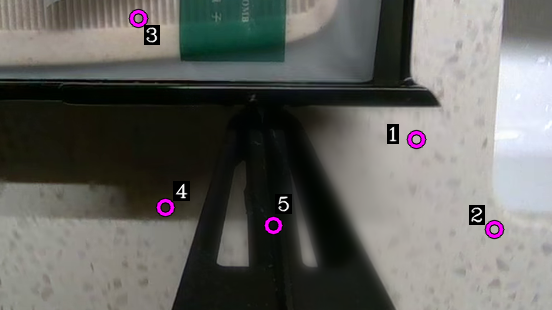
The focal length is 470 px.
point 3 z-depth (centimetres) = 12
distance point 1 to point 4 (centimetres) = 9
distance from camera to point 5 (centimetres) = 10
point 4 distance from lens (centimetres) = 16
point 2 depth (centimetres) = 17
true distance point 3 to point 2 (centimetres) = 14
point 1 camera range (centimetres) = 16
